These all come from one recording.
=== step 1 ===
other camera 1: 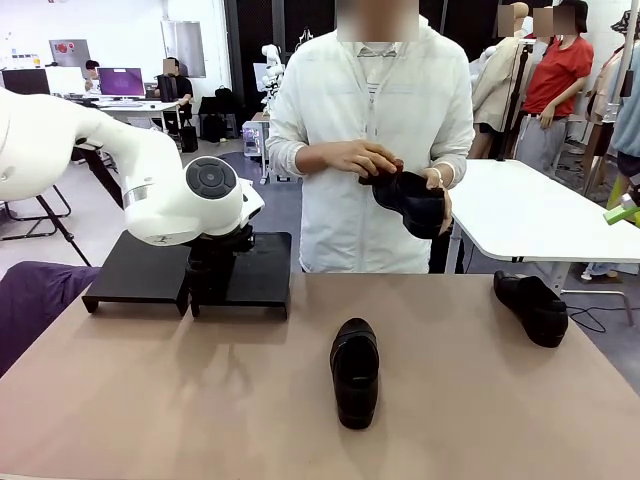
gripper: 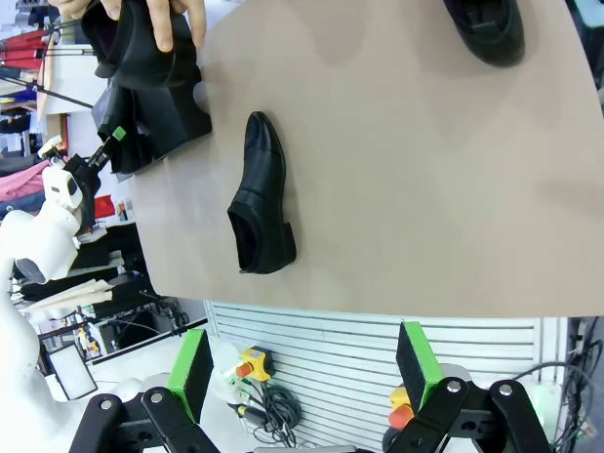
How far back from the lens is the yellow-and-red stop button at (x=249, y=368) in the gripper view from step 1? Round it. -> approximately 0.93 metres
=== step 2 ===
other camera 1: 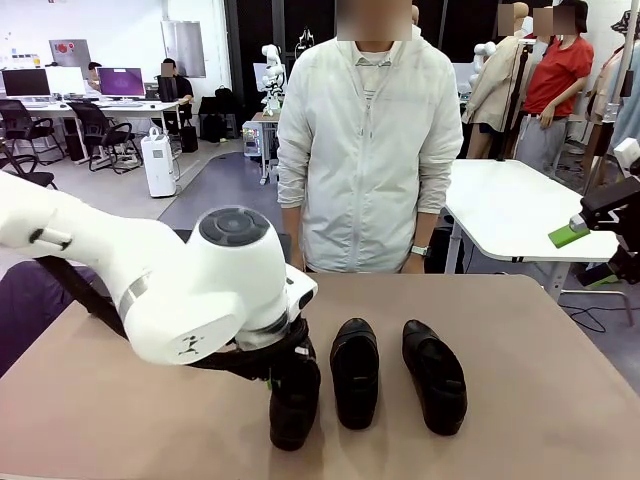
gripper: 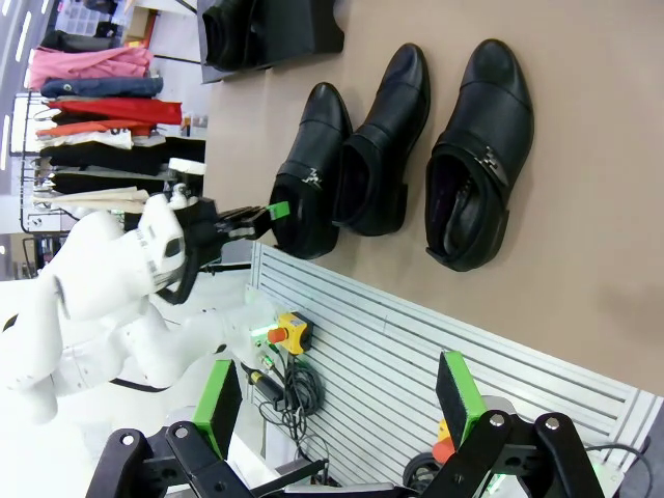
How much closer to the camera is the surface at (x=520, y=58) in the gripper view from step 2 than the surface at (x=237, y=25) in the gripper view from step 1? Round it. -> 0.23 metres
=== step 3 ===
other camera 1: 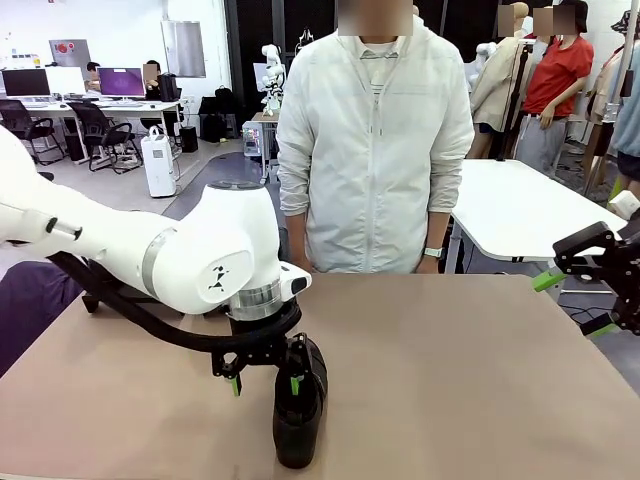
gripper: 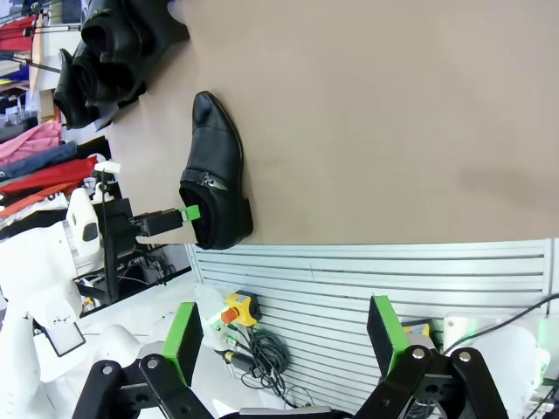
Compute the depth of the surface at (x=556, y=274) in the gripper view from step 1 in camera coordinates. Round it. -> approximately 0.34 metres
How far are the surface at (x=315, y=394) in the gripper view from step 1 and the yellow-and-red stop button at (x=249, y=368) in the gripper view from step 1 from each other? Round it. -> approximately 0.20 metres
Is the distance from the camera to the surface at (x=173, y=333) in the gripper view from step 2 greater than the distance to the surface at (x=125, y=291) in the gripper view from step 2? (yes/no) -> yes
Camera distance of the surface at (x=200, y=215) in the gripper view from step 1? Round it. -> approximately 0.80 metres
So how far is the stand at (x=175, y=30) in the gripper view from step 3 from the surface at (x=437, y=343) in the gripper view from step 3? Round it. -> approximately 0.77 metres
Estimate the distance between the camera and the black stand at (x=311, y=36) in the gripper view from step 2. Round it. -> approximately 0.54 metres
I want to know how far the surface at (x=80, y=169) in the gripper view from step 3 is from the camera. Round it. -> approximately 1.78 metres
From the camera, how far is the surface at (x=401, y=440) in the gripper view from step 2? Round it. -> approximately 0.73 metres
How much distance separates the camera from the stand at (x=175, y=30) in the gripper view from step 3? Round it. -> approximately 0.51 metres
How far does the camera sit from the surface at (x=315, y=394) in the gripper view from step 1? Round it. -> approximately 0.88 metres
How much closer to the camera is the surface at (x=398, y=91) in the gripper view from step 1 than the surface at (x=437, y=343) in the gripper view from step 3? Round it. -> 0.09 metres
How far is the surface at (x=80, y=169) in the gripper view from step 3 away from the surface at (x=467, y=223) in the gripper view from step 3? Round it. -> approximately 2.13 metres
